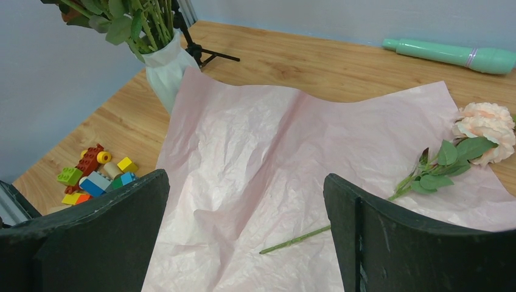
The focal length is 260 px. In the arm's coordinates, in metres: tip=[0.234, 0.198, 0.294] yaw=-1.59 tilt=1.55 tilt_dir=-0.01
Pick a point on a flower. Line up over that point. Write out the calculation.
Flower: at (477, 126)
Where the gripper would land: (293, 278)
Error right in the image ~ 0.288 m
Error up in the image ~ 0.177 m
Image right, in the arm's axes = (cos(yaw), sin(yaw)) = (cos(-1.59), sin(-1.59)) = (-0.019, -1.000)
Image up, in the arm's axes = (-sin(yaw), cos(yaw)) = (1.000, -0.019)
Move = error right * image right + error up * image up = 0.288 * (-0.019, -1.000) + 0.177 * (1.000, -0.019) = (0.172, -0.291) m
Goal = tip + move = (0.234, 0.198) + (0.172, -0.291) = (0.406, -0.093) m
Length of the move = sqrt(0.172**2 + (-0.291)**2) = 0.338 m
Already lined up (within 0.02 m)? 0.338 >= 0.02, so no
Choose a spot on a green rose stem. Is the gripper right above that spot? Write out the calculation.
Green rose stem: at (298, 239)
Where the gripper would land: (293, 278)
Error right in the image ~ 0.012 m
Error up in the image ~ 0.052 m
Image right, in the arm's axes = (cos(yaw), sin(yaw)) = (cos(-1.59), sin(-1.59)) = (-0.019, -1.000)
Image up, in the arm's axes = (-sin(yaw), cos(yaw)) = (1.000, -0.019)
Move = error right * image right + error up * image up = 0.012 * (-0.019, -1.000) + 0.052 * (1.000, -0.019) = (0.052, -0.013) m
Goal = tip + move = (0.234, 0.198) + (0.052, -0.013) = (0.286, 0.185) m
Length of the move = sqrt(0.052**2 + (-0.013)**2) = 0.054 m
Lined up (within 0.02 m)? 0.054 >= 0.02, so no
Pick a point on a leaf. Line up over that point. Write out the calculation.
Leaf: at (446, 155)
Where the gripper would land: (293, 278)
Error right in the image ~ 0.243 m
Error up in the image ~ 0.149 m
Image right, in the arm's axes = (cos(yaw), sin(yaw)) = (cos(-1.59), sin(-1.59)) = (-0.019, -1.000)
Image up, in the arm's axes = (-sin(yaw), cos(yaw)) = (1.000, -0.019)
Move = error right * image right + error up * image up = 0.243 * (-0.019, -1.000) + 0.149 * (1.000, -0.019) = (0.144, -0.246) m
Goal = tip + move = (0.234, 0.198) + (0.144, -0.246) = (0.378, -0.048) m
Length of the move = sqrt(0.144**2 + (-0.246)**2) = 0.285 m
Already lined up (within 0.02 m)? 0.285 >= 0.02, so no
